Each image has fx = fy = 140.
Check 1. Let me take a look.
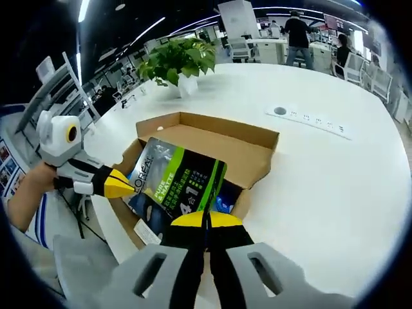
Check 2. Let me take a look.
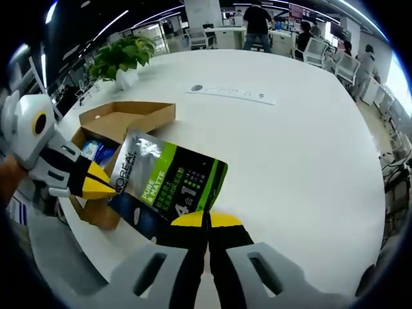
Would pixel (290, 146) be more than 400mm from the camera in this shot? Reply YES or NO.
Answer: NO.
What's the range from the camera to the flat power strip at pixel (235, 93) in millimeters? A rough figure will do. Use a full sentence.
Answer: Seen from the camera, the flat power strip at pixel (235, 93) lies at a depth of 372mm.
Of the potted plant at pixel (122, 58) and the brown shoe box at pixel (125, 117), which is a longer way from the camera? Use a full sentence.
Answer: Given the potted plant at pixel (122, 58) and the brown shoe box at pixel (125, 117), the farther one from the lens is the potted plant.
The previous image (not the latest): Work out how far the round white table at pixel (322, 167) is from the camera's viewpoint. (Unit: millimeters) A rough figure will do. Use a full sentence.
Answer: Relative to the camera, the round white table at pixel (322, 167) sits at a depth of 211mm.
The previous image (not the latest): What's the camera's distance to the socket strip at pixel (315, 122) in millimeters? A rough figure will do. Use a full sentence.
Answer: Relative to the camera, the socket strip at pixel (315, 122) sits at a depth of 290mm.
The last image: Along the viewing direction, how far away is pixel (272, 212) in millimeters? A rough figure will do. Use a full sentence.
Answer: In camera coordinates, pixel (272, 212) has a depth of 182mm.
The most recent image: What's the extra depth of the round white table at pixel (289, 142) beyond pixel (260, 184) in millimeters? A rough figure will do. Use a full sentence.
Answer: From the camera, the round white table at pixel (289, 142) is more distant than pixel (260, 184) by 36mm.
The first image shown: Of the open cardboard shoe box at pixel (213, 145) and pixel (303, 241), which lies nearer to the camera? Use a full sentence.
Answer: Depth-wise, of the open cardboard shoe box at pixel (213, 145) and pixel (303, 241), the nearer is pixel (303, 241).
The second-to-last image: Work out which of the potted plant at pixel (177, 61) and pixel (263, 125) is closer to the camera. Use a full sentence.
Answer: Comparing the potted plant at pixel (177, 61) with pixel (263, 125), the nearer to the camera is pixel (263, 125).
